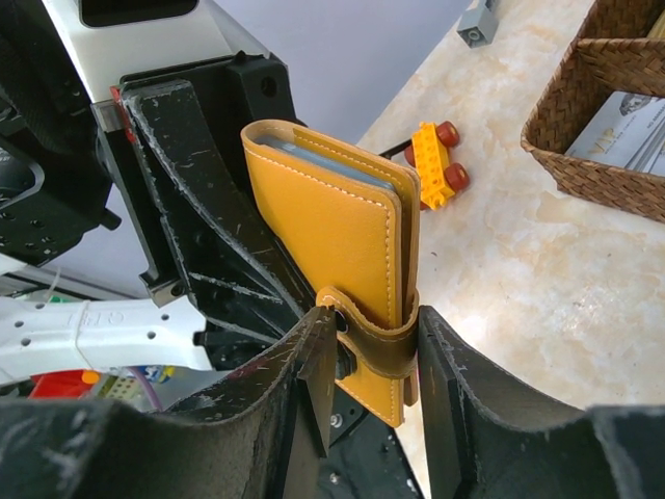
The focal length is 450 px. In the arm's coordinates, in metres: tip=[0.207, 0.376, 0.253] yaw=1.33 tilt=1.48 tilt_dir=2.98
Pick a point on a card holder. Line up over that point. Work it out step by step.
Card holder: pixel (341, 213)
Going straight down, the gripper lands at: (609, 429)
Offset right in the image ≈ 0.014 m (measured in the arm's xy plane; from this camera angle, the point appears left of the landing spot)
Offset up in the image ≈ 0.017 m
Image right, in the arm's axes = (cos(yaw), sin(yaw)) = (cos(1.33), sin(1.33)) = (0.238, 0.971)
Image up, in the arm's axes = (-sin(yaw), cos(yaw)) = (-0.971, 0.238)
Move = offset right · image right + offset up · image up = 0.014 · (0.238, 0.971) + 0.017 · (-0.971, 0.238) = (-0.013, 0.018) m
New position = tip + move = (0.207, 0.376) + (-0.013, 0.018) = (0.194, 0.394) m
Distance to move = √((-0.013)² + 0.018²) = 0.022 m
Lined up already (within 0.02 m)? 0.022 ≥ 0.02, so no
